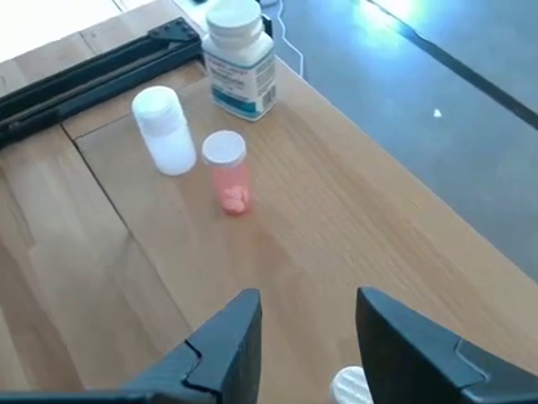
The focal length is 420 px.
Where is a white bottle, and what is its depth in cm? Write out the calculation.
Pixel: (239, 52)
Edges: (205, 62), (273, 58)
Span in pixels = √((273 - 205)² + (62 - 58)²) = 68 px
Actual span ≈ 5.2 cm
Depth = focal length · actual span / span in pixels = 420 · 5.2 / 68 = 32.1 cm
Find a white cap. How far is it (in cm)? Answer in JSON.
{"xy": [351, 400], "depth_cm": 16.8}
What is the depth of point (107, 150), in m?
0.341
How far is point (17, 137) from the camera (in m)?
0.552
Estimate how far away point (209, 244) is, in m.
0.293
